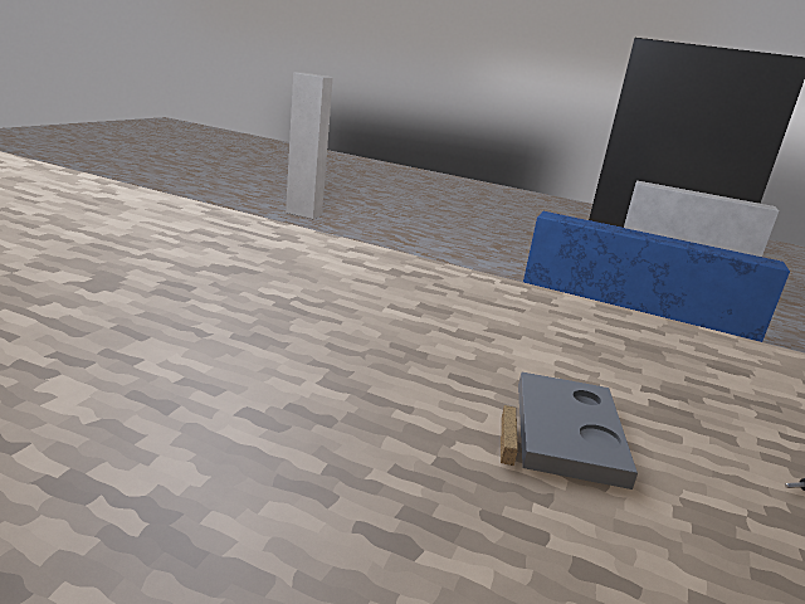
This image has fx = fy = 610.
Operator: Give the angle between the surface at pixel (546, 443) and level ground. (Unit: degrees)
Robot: 0
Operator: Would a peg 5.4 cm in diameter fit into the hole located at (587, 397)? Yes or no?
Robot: No
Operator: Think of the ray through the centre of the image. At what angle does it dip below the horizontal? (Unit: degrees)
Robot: 22
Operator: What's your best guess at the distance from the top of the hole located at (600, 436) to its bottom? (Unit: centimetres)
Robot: 0.4
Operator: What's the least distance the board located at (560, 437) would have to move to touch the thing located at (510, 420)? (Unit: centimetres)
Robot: 0.6
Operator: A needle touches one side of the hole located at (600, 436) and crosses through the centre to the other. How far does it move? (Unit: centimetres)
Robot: 3.4
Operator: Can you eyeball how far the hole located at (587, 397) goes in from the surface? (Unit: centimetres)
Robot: 0.6
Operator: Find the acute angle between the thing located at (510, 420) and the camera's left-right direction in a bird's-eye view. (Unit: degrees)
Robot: 81
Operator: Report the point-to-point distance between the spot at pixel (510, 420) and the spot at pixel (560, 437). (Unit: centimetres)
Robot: 4.2
